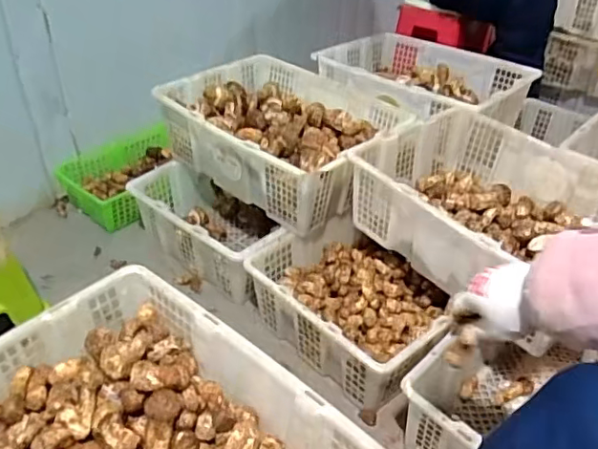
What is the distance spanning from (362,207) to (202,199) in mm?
468

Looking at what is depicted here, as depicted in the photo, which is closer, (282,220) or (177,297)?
(177,297)

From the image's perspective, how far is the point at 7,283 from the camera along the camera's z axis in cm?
105.8

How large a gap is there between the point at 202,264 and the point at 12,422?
62.9cm

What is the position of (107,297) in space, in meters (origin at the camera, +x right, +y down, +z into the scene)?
(-0.255, 0.097, 0.750)

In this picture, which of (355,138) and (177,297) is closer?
(177,297)

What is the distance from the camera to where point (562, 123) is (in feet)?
5.311

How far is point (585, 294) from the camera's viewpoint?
1.490ft

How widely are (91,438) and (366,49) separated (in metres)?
1.302

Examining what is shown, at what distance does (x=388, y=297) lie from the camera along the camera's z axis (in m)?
1.082

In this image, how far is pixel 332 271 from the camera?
44.36 inches

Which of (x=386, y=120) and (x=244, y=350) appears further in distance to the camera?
(x=386, y=120)

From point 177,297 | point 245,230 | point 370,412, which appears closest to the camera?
point 177,297

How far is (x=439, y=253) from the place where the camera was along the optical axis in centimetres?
97.1

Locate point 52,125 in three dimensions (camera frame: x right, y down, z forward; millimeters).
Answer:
(-602, -241, 1375)

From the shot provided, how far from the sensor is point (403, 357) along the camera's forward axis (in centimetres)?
87.8

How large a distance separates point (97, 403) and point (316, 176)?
1.786 feet

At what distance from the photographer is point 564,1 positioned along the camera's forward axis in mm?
1600

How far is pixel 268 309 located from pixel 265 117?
1.369 feet

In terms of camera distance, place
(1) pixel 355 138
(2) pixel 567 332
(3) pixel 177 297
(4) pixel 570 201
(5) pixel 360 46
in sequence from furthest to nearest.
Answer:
(5) pixel 360 46, (1) pixel 355 138, (4) pixel 570 201, (3) pixel 177 297, (2) pixel 567 332

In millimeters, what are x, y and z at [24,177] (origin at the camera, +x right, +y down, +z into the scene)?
(-695, -120, 1427)

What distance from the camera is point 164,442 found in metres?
0.627

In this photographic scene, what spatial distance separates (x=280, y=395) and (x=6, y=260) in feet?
2.242
